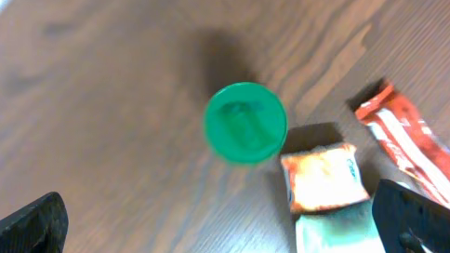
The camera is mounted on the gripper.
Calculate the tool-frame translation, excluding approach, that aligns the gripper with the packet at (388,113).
In the gripper's own frame, pointing the fingers straight at the packet at (388,113) calls for a shift of 16.9 cm right and 6.0 cm down.
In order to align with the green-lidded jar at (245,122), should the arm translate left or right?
Should be right.
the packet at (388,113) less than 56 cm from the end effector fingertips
Yes.
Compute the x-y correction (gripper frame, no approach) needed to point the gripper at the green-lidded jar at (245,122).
It's 2.5 cm right and 4.4 cm down in the gripper's frame.
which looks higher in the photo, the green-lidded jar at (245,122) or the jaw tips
In the photo, the green-lidded jar at (245,122) appears higher than the jaw tips.
